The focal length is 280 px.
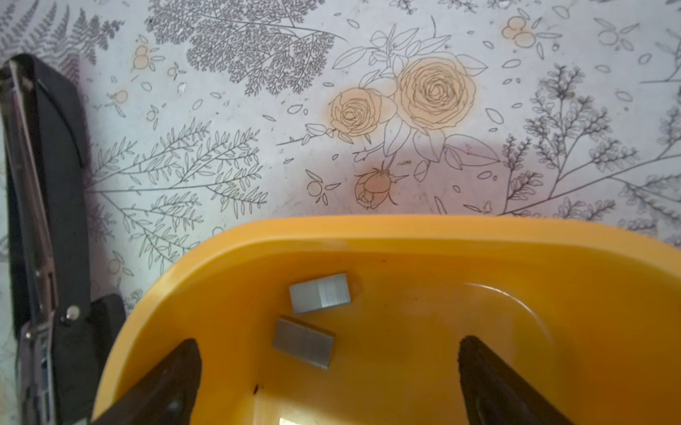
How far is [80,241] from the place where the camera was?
0.142 meters

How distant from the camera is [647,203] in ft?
0.416

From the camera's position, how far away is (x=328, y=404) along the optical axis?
0.127 metres

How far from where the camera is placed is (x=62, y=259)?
13.2cm

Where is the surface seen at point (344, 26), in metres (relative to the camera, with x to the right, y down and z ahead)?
(0.002, -0.100, 0.156)

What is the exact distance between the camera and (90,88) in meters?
0.172

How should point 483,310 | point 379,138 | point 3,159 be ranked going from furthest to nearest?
1. point 3,159
2. point 379,138
3. point 483,310

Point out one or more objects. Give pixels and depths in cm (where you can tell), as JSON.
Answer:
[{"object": "staples", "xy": [318, 298], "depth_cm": 12.4}, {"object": "yellow tray", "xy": [412, 227]}]

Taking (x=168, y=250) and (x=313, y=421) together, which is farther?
(x=168, y=250)

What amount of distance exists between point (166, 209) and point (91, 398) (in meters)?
0.084

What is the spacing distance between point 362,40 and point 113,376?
16.7 centimetres

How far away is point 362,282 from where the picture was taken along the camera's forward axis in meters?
0.130

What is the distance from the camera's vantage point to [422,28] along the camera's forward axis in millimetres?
150

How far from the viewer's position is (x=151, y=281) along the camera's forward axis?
0.148 m

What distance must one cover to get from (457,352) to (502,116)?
0.104 m

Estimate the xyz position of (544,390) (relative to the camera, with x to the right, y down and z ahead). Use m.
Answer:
(0.079, 0.064, 0.118)

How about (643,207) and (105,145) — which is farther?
(105,145)

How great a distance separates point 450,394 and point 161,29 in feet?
0.807
